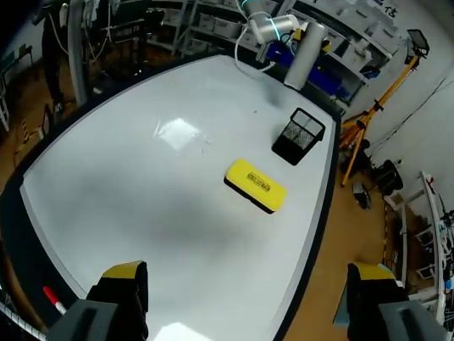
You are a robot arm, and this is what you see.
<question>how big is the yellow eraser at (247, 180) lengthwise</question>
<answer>4.3in.</answer>
